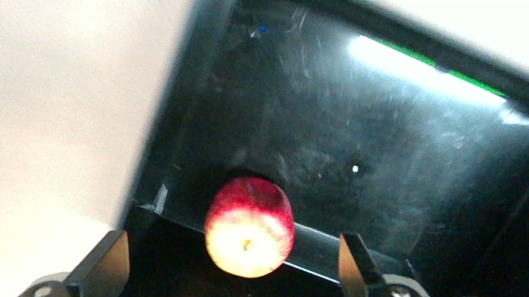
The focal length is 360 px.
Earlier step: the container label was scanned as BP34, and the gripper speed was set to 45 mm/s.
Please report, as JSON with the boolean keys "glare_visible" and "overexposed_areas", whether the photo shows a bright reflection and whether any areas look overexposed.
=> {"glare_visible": true, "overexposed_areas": true}
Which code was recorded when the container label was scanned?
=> The container label was recorded as BP34.
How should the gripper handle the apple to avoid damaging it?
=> The gripper should close gently around its sides with light, even pressure so that it does not bruise.
farther from camera: the apple seen at (248, 225) or the box seen at (264, 102)?
=> Between the apple seen at (248, 225) and the box seen at (264, 102), the greater distance from the camera belongs to the box.
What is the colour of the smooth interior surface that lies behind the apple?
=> Black
Tell me how wide the apple seen at (248, 225) is. Report lengths in millimeters.
=> The width across the apple seen at (248, 225) works out to 64 millimetres.
